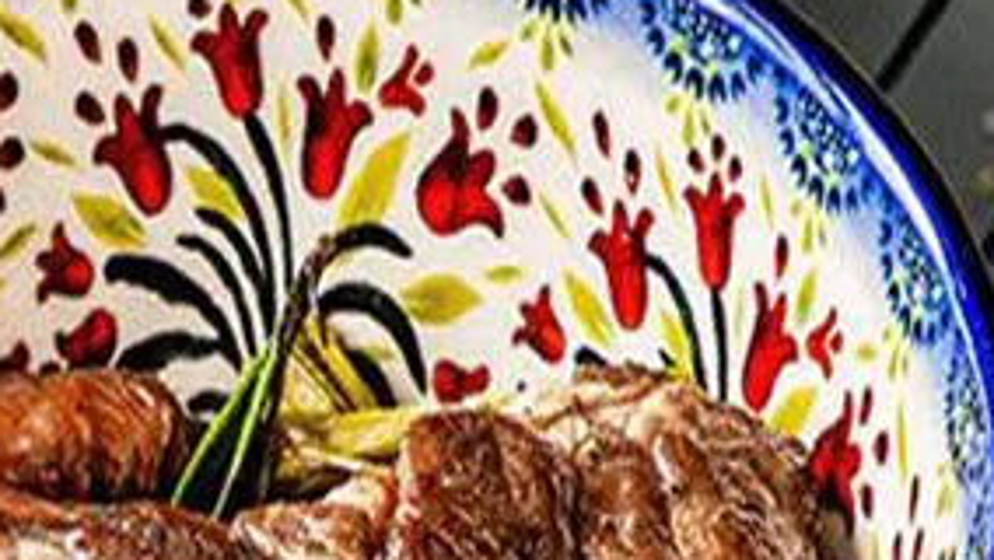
Q: Judging from the image, how far is the blue floral baking dish at pixel (166, 236) from the rosemary sprig at pixel (257, 404)?
A: About 3.0 cm
Q: For this image, determine the depth of the blue floral baking dish at pixel (166, 236).
A: About 100.9 cm
Q: Taking 40 cm as the threshold, is the rosemary sprig at pixel (257, 404) beyond it from the camera?
A: Yes
Q: Please tell me the depth of point (43, 551) as seen from the camera.
A: About 94.4 cm
Q: Range to point (379, 253)?
A: About 100.5 cm
